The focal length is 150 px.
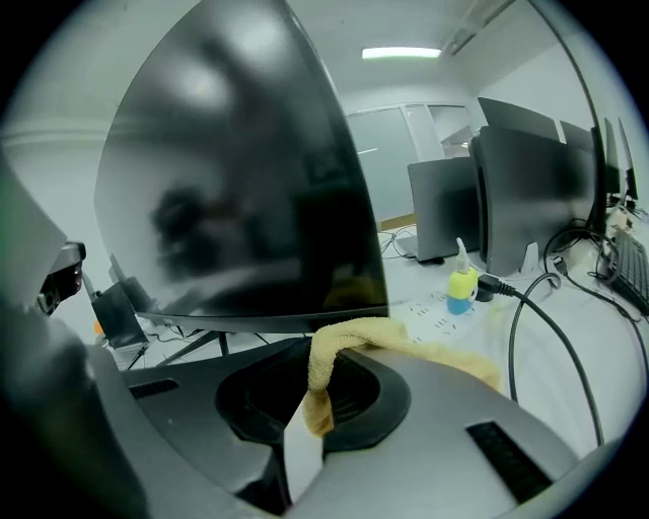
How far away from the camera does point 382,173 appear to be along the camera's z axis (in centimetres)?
219.1

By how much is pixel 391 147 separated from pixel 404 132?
0.366 metres

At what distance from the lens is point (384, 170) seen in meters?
2.172

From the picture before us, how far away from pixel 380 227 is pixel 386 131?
167.3 cm

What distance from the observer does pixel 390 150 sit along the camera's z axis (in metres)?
2.042

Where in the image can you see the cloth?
(350, 334)

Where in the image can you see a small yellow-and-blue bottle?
(462, 284)

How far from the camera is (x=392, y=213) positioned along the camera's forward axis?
239.6cm

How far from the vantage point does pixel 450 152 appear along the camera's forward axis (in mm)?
1894

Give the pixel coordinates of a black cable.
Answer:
(548, 314)

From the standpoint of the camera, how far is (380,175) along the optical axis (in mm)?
2208

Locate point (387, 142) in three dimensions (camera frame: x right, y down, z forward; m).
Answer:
(1.031, -1.881, 1.999)

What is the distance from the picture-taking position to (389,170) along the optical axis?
2.161 metres

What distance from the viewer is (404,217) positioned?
1.852m

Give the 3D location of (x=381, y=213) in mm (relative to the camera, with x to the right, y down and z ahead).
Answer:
(975, -773, 2417)
